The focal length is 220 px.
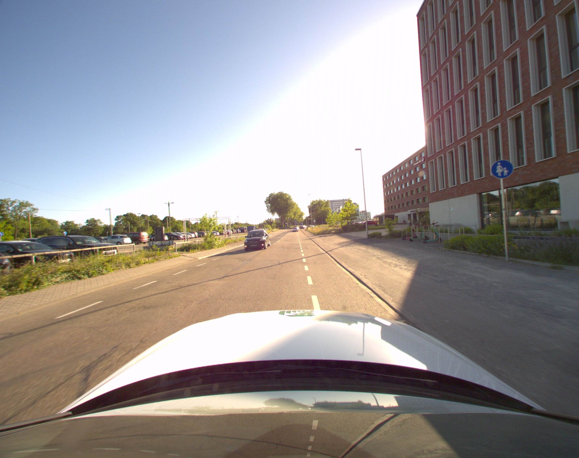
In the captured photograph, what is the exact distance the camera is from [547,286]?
4326mm

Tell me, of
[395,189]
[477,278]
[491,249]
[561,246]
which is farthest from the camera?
[395,189]

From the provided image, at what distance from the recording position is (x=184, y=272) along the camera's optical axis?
8.21 metres

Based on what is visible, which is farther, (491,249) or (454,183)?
(454,183)

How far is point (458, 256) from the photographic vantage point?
25.6 ft

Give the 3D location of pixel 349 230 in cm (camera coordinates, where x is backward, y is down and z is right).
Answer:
(-3603, 46, 937)

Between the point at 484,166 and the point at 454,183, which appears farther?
the point at 454,183

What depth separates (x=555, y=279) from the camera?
468cm

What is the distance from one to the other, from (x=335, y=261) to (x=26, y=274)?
10524mm

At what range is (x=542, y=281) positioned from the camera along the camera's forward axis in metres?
4.62

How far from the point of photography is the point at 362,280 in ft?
20.3

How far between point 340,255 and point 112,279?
370 inches

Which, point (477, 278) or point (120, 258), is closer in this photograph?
point (477, 278)

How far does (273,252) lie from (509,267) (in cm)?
999

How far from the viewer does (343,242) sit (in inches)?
679

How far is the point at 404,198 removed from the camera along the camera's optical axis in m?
71.1

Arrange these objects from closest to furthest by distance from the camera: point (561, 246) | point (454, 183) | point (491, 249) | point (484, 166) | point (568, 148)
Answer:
point (561, 246) < point (491, 249) < point (568, 148) < point (484, 166) < point (454, 183)

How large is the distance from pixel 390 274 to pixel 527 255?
4.43m

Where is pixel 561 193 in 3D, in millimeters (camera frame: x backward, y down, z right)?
(-10256, -1599, 12659)

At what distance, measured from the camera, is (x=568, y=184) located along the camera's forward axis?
9976mm

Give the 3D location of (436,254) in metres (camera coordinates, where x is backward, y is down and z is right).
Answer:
(-8.73, 1.05, 5.74)

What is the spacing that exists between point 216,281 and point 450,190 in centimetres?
1991

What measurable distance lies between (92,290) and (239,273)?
415cm
